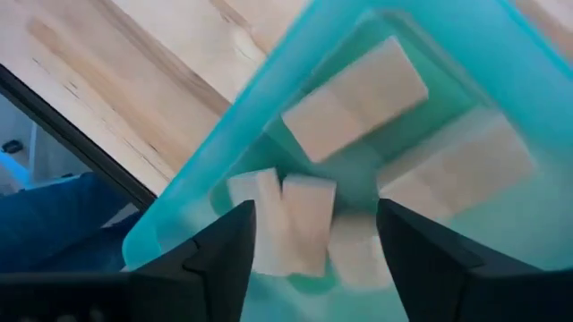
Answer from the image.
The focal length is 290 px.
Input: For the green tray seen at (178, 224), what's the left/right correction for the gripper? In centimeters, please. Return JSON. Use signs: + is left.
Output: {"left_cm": 9.4}
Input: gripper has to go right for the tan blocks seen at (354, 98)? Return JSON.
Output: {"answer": true}
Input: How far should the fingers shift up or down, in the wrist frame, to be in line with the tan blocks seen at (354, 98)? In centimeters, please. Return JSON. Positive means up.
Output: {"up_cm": 3.7}
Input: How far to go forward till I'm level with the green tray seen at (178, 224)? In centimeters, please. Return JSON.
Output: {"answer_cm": 8.9}
